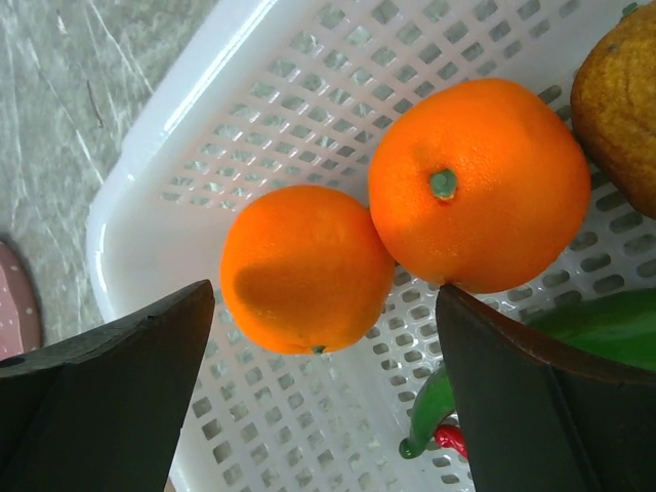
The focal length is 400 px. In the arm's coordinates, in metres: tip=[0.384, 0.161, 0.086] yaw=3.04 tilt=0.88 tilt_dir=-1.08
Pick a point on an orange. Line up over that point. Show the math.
Orange: at (479, 174)
Where the gripper would land: (321, 293)
Error right in the picture ≈ 0.053 m
Error up in the picture ≈ 0.044 m
Picture right, in the arm's axes = (cos(yaw), sin(yaw)) = (cos(3.04), sin(3.04)) = (-0.995, 0.101)
Picture up, in the arm's axes = (-sin(yaw), cos(yaw)) = (-0.101, -0.995)
Move = error right × picture right + error up × picture up = 0.053 × (-0.995, 0.101) + 0.044 × (-0.101, -0.995) = (-0.057, -0.038) m
Goal = tip + move = (0.384, 0.161) + (-0.057, -0.038) = (0.327, 0.123) m
Length of the move = √((-0.057)² + (-0.038)²) = 0.069 m
Lined up before the move (within 0.02 m)? 0.069 ≥ 0.02, so no
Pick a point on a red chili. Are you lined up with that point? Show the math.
Red chili: at (449, 435)
Where the gripper would land: (321, 293)
Error right in the picture ≈ 0.032 m
Error up in the picture ≈ -0.083 m
Picture right, in the arm's axes = (cos(yaw), sin(yaw)) = (cos(3.04), sin(3.04)) = (-0.995, 0.101)
Picture up, in the arm's axes = (-sin(yaw), cos(yaw)) = (-0.101, -0.995)
Move = error right × picture right + error up × picture up = 0.032 × (-0.995, 0.101) + (-0.083) × (-0.101, -0.995) = (-0.023, 0.086) m
Goal = tip + move = (0.384, 0.161) + (-0.023, 0.086) = (0.361, 0.247) m
Length of the move = √((-0.023)² + 0.086²) = 0.089 m
Lined up (within 0.02 m)? 0.089 ≥ 0.02, so no
